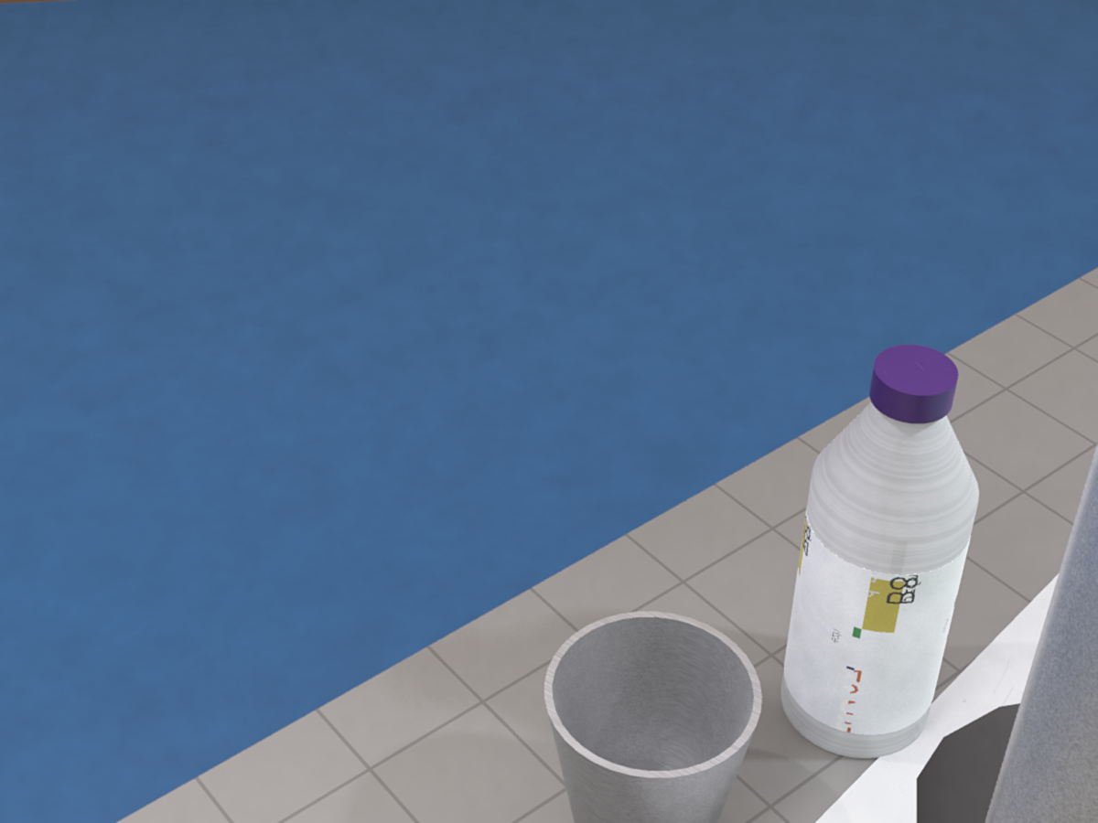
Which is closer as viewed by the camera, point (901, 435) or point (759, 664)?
point (901, 435)

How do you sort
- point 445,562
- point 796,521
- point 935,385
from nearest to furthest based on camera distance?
point 935,385 < point 796,521 < point 445,562

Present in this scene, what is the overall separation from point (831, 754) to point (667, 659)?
3.57 inches

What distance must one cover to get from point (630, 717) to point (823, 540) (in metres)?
0.110

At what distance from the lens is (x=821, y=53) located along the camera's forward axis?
2512mm

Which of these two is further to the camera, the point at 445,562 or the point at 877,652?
the point at 445,562

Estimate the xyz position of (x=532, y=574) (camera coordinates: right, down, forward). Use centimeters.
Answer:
(-1.7, 16.4, 163.4)

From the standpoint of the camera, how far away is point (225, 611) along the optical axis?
5.226 ft

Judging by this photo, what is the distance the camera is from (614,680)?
25.46 inches

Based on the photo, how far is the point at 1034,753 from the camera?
0.361m

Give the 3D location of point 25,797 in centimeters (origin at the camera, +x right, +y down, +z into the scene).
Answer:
(-45.6, 33.7, 141.9)

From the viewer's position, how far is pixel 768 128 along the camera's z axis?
7.649ft

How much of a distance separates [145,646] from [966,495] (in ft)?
3.651

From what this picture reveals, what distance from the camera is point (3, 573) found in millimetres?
1631

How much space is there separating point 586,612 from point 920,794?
301 mm

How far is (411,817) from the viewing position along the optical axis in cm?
65.3

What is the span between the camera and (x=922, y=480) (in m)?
0.592

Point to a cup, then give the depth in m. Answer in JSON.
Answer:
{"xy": [651, 718], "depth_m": 0.659}
